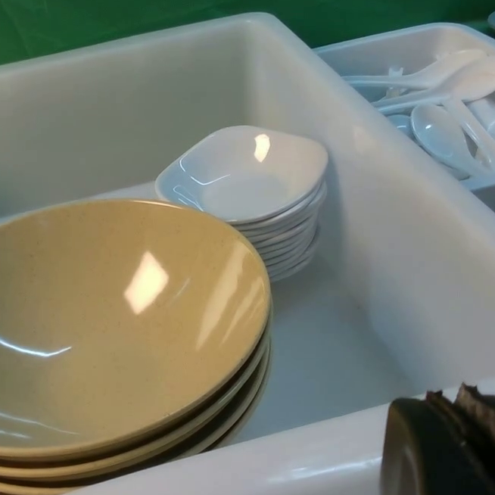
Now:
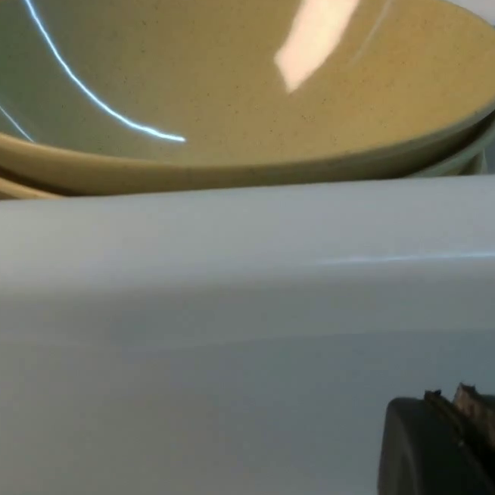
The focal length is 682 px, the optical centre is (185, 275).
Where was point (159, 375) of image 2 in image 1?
out of view
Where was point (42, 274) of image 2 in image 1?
out of view
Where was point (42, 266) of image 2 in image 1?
out of view
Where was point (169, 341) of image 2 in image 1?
out of view
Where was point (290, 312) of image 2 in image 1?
out of view
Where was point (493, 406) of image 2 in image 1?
on the gripper
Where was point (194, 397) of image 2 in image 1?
out of view
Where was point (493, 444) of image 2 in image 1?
on the gripper
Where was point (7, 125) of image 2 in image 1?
out of view
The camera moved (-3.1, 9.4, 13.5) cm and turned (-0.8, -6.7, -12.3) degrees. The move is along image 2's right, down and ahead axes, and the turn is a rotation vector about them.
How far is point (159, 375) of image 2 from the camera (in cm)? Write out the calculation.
Same point in image 1: out of view, so can't triangulate
Estimated depth ≈ 18.5 cm
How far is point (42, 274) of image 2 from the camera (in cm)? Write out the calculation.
Same point in image 1: out of view, so can't triangulate
Estimated depth ≈ 13.0 cm
